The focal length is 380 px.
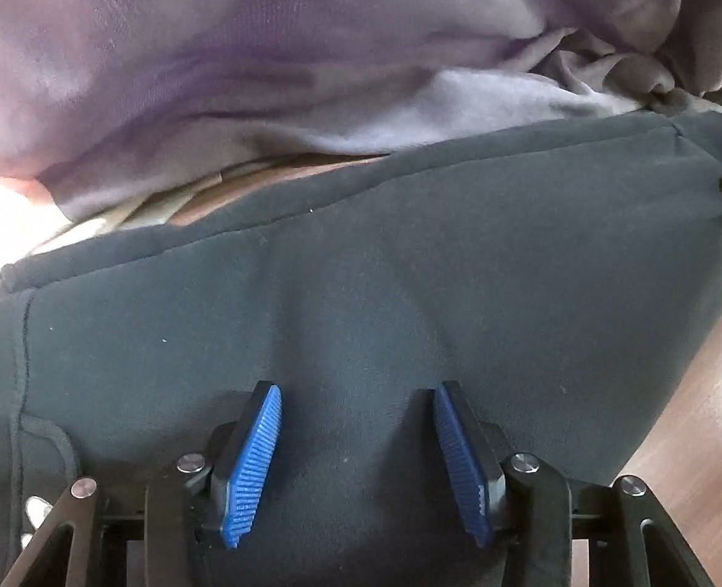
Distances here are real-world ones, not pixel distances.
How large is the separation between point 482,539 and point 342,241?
4.50 inches

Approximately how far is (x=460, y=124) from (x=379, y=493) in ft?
0.670

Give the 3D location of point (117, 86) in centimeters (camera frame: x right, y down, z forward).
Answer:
(-10.9, -9.3, 12.6)

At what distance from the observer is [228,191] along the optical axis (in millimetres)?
215

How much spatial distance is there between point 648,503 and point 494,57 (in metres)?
0.273

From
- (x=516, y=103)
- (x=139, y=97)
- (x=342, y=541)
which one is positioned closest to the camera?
(x=342, y=541)

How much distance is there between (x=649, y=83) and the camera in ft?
0.745

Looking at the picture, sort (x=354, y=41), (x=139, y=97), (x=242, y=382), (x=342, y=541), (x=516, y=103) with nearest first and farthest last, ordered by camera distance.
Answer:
(x=342, y=541), (x=242, y=382), (x=139, y=97), (x=354, y=41), (x=516, y=103)

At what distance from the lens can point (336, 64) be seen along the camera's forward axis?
0.188m

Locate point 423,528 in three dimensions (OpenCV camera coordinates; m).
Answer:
(0.019, 0.070, 0.098)

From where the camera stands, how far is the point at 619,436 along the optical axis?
0.368 feet

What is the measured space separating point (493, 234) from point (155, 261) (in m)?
0.140

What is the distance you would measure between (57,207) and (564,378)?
269mm

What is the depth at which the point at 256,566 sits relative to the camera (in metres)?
0.092

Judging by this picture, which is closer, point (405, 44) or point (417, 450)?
point (417, 450)

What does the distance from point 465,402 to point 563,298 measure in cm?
6.4

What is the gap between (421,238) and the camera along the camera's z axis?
0.478 ft

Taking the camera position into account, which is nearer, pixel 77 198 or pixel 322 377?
pixel 322 377

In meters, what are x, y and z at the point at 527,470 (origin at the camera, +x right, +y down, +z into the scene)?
(0.036, 0.038, 0.071)

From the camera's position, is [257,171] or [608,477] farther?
[257,171]

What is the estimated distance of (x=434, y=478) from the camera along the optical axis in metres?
0.105

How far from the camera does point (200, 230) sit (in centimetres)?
15.2

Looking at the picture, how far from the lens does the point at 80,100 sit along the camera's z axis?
0.386 feet
